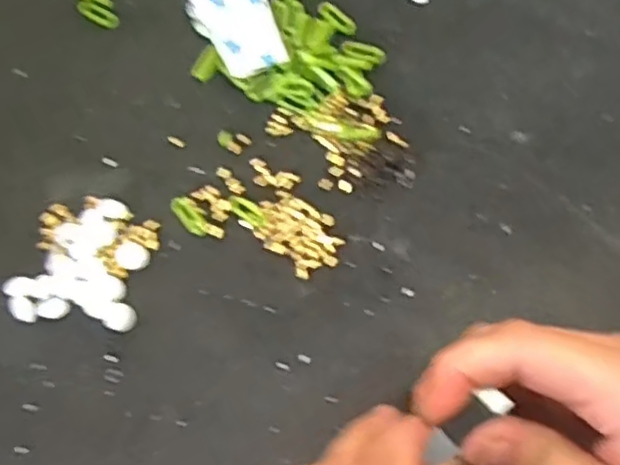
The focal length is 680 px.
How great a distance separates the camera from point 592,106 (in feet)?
1.114

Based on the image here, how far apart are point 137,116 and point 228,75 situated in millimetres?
50

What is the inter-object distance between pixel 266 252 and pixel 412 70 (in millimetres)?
118

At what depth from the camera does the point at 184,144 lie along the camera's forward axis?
0.324 metres

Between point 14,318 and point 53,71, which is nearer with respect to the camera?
point 14,318

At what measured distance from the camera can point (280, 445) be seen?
0.293m

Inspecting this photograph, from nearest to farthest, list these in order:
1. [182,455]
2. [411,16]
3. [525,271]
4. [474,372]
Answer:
[474,372]
[182,455]
[525,271]
[411,16]

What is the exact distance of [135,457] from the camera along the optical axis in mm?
285

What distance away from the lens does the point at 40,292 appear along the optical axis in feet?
0.984

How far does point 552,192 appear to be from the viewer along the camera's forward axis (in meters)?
0.326

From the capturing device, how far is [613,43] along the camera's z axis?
351 millimetres

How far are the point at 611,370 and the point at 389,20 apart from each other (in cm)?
19.9

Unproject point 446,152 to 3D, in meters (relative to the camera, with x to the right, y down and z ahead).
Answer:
(0.064, -0.038, 0.330)

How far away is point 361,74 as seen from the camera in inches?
13.18

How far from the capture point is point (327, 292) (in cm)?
31.0

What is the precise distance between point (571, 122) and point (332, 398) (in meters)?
0.174

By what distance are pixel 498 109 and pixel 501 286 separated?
87 mm

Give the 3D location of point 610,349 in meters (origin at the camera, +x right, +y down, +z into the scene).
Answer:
(0.100, 0.039, 0.240)

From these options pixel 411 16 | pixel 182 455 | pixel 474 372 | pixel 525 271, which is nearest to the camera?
pixel 474 372

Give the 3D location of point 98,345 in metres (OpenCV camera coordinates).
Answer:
(-0.095, 0.051, 0.297)

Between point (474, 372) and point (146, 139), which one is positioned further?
point (146, 139)

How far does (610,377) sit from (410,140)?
0.142 m
